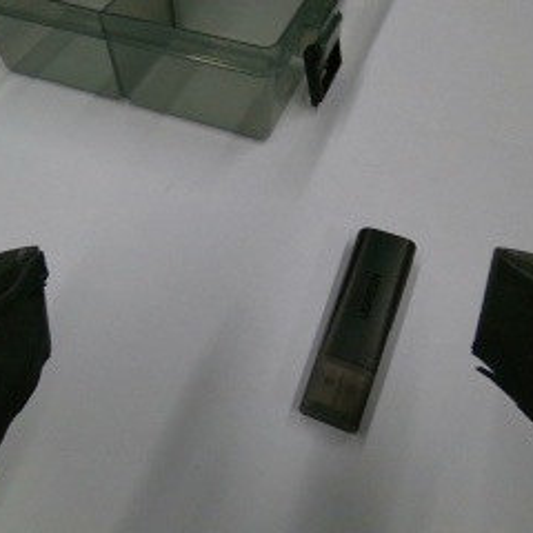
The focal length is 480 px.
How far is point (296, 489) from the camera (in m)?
0.121
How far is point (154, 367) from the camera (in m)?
0.139
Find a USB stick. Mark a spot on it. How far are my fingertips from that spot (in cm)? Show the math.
Where the fingertips would meet: pixel (271, 275), depth ≈ 11.2 cm
USB stick: pixel (360, 325), depth ≈ 13.7 cm
Ahead = object depth - fingertip depth = 13.7 - 11.2 = 2.5 cm
Right of the fingertips ≈ 2.8 cm
Down from the fingertips ≈ 1.5 cm
Distance = √(ahead² + right² + down²) = √(2.5² + 2.8² + 1.5²) = 4.0 cm
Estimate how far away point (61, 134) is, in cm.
19.1
